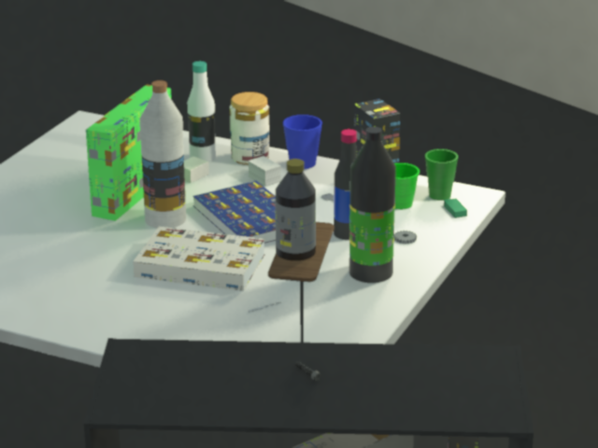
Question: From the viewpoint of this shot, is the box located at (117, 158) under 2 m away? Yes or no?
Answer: No

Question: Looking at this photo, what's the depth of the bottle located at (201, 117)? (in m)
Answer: 3.6 m

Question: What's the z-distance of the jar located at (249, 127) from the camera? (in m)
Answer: 3.6 m

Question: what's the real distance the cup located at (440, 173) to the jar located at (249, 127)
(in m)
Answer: 0.5 m

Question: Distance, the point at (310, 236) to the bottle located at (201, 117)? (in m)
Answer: 1.0 m

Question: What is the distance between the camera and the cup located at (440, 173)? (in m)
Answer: 3.5 m

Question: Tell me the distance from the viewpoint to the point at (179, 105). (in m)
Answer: 6.1 m

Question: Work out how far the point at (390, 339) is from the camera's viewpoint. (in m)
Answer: 3.0 m

